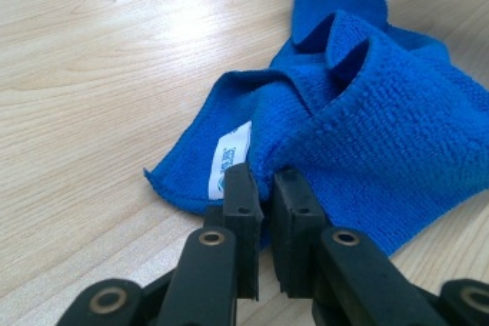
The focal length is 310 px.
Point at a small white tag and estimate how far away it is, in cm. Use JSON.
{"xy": [232, 146], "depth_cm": 13.2}
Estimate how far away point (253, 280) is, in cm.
8.0
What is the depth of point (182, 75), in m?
0.185
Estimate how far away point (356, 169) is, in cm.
11.1
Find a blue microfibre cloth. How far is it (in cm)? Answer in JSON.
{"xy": [399, 139], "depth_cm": 12.1}
